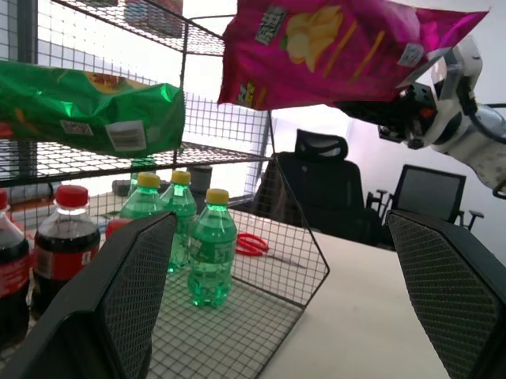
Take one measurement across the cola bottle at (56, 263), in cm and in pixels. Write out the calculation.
True size ~ 13.4 cm
Edge pixels: (32, 313), (88, 199)
Apparent size = sqrt((88 - 32)**2 + (313 - 199)**2) = 127 px
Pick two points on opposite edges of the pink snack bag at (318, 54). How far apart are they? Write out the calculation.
True size ~ 16.2 cm
Edge pixels: (224, 54), (442, 54)
Apparent size = 442 - 224 = 218 px
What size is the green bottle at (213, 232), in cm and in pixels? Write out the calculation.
True size ~ 15.6 cm
Edge pixels: (208, 304), (217, 189)
Apparent size = sqrt((217 - 208)**2 + (304 - 189)**2) = 115 px
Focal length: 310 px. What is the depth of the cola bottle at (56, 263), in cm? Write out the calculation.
Distance from the camera = focal length * true size / apparent size = 310 * 13.4 / 127 = 32.7 cm
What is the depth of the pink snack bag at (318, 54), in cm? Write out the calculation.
Distance from the camera = focal length * true size / apparent size = 310 * 16.2 / 218 = 23.0 cm
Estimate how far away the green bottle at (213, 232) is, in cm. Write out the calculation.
Distance from the camera = focal length * true size / apparent size = 310 * 15.6 / 115 = 42.1 cm
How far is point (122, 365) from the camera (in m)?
0.063
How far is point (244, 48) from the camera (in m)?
0.225
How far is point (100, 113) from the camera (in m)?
0.181
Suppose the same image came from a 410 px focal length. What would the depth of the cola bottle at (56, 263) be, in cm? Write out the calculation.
Distance from the camera = focal length * true size / apparent size = 410 * 13.4 / 127 = 43.3 cm
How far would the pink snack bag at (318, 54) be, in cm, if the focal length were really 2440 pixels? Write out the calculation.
Distance from the camera = focal length * true size / apparent size = 2440 * 16.2 / 218 = 181.3 cm
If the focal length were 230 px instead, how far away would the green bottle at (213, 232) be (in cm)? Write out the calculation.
Distance from the camera = focal length * true size / apparent size = 230 * 15.6 / 115 = 31.2 cm
